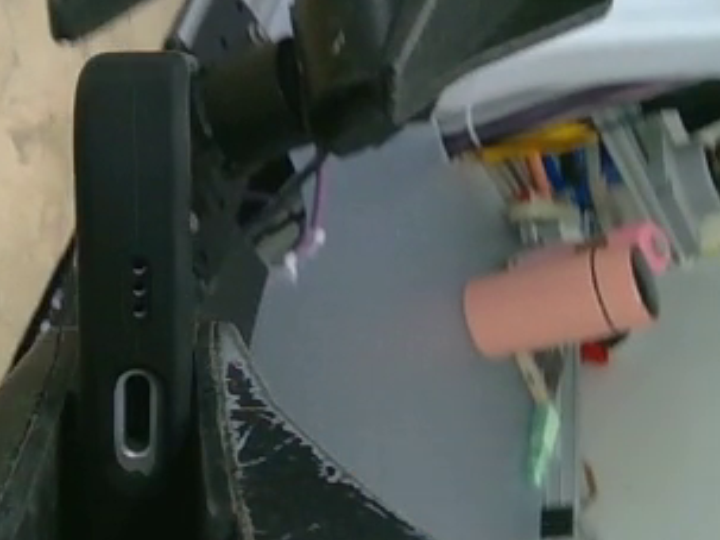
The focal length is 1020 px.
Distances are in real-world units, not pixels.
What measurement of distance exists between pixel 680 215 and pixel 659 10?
1024 millimetres

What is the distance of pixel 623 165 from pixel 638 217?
7.4 cm

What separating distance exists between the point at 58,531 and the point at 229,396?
0.027 m

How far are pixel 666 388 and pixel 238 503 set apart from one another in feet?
9.150

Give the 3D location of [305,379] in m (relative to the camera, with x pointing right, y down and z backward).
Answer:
(-0.034, 0.062, -0.605)

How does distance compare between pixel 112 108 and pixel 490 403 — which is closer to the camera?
pixel 112 108

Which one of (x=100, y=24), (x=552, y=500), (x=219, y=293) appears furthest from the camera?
(x=552, y=500)

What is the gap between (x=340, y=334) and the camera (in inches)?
25.76

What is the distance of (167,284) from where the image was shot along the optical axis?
0.103 meters

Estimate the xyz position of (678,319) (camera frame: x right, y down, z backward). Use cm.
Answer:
(82.1, 12.2, -287.5)

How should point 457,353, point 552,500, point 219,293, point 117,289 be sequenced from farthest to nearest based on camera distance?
1. point 552,500
2. point 457,353
3. point 219,293
4. point 117,289

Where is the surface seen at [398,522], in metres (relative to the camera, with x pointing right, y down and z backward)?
(0.002, 0.018, -0.078)

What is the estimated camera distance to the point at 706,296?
114.17 inches

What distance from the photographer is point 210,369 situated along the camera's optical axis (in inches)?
4.67

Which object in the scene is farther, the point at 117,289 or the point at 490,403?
the point at 490,403

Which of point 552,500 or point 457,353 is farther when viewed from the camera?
point 552,500

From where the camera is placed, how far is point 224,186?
0.554m

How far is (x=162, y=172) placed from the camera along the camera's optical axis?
0.103m

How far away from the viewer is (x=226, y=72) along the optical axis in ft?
1.776

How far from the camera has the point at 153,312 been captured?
102mm

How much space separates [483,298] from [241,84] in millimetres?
366

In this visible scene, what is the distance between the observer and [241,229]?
22.60 inches

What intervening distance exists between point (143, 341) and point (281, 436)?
1.7cm
